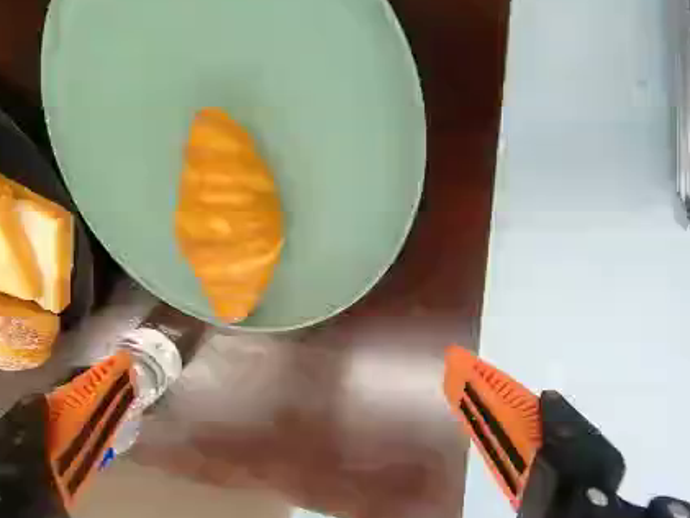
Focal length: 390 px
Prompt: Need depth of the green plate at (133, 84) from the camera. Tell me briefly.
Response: 23.4 centimeters from the camera.

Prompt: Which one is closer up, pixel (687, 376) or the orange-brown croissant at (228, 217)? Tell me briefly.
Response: Should be the orange-brown croissant at (228, 217).

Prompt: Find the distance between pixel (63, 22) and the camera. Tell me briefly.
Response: I'd estimate 21.6 centimeters.

